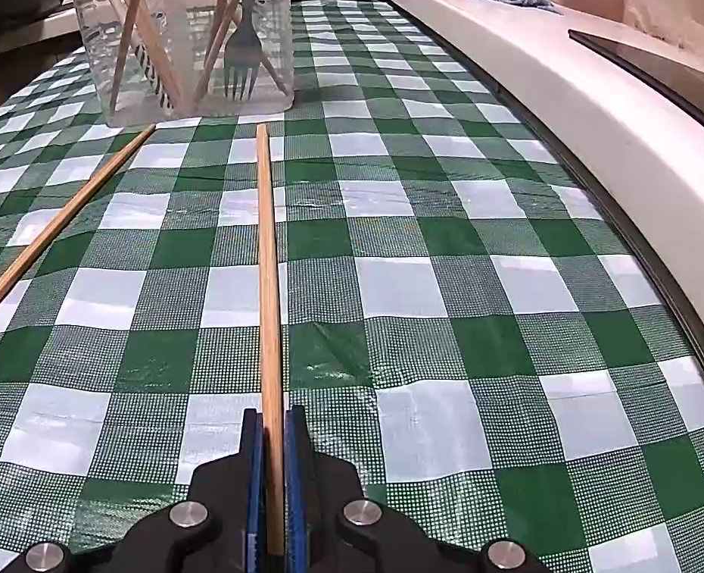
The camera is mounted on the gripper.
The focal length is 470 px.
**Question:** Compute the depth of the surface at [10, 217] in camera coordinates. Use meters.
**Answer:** Along the camera's viewing axis, the surface at [10, 217] is 0.205 meters out.

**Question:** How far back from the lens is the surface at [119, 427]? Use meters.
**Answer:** From the viewpoint of this photo, the surface at [119, 427] is 0.122 meters away.

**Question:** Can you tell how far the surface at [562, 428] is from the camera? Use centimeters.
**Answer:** The surface at [562, 428] has a depth from the camera of 13.1 centimeters.

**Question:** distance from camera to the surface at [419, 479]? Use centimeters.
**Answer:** Measured from the camera, the surface at [419, 479] is 11.9 centimeters away.

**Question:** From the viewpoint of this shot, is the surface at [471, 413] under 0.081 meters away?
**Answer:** nope

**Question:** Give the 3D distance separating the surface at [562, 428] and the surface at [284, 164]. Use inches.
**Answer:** distance from the surface at [562, 428] to the surface at [284, 164] is roughly 7.3 inches

